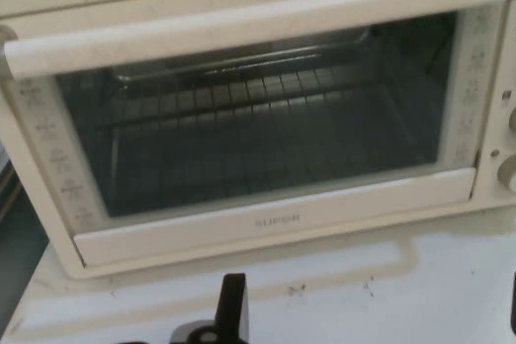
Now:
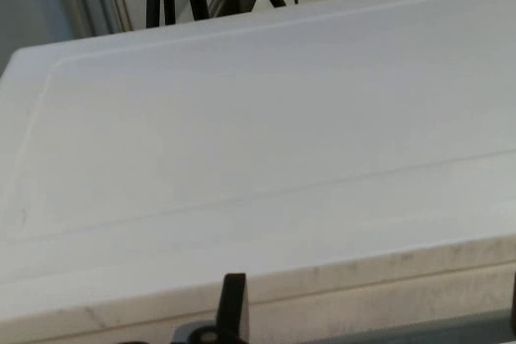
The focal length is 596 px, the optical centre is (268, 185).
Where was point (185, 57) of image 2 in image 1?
out of view
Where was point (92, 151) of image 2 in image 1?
out of view
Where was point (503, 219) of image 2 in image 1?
out of view
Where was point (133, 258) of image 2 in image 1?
out of view
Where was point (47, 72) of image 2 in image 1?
out of view
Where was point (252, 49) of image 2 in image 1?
out of view
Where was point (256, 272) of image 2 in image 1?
out of view
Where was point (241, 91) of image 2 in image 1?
out of view
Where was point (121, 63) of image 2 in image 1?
out of view
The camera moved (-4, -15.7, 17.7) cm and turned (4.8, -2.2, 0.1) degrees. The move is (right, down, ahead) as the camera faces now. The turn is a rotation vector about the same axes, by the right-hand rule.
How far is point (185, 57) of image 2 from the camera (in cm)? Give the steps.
Same point in image 1: out of view, so can't triangulate
Depth by eye ~ 46.0 cm
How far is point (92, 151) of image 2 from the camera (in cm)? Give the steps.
Same point in image 1: out of view, so can't triangulate
Depth by eye ~ 36.2 cm
